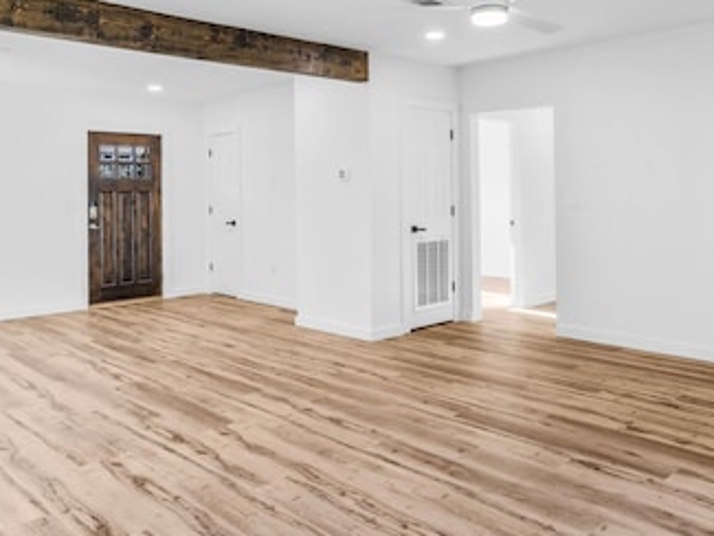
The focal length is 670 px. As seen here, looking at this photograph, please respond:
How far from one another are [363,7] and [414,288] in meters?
2.89

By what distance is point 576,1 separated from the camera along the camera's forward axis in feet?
13.8

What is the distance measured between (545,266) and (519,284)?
1.72 ft

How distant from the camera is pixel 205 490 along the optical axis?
3206 mm

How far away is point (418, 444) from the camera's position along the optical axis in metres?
3.65

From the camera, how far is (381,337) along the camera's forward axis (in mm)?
6162

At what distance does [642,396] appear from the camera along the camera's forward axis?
4.33 m

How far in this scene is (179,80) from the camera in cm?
720

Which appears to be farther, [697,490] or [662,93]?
[662,93]

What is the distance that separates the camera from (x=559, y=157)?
19.3 ft

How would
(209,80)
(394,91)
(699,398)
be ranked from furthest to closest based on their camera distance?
1. (209,80)
2. (394,91)
3. (699,398)

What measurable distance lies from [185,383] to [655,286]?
3.76 metres

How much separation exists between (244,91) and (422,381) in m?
4.80

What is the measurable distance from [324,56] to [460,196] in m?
2.16

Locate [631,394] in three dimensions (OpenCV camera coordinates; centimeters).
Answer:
(182, 82, 438)

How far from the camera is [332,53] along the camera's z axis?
18.4 ft

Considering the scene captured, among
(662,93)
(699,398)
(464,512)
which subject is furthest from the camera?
(662,93)

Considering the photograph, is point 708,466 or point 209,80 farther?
point 209,80

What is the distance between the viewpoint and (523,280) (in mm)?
7573

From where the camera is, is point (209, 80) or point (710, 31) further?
point (209, 80)

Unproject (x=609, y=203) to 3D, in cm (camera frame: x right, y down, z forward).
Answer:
(219, -57, 560)

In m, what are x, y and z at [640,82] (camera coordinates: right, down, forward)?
(2.37, -1.55, 5.28)

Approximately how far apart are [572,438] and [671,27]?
338 cm
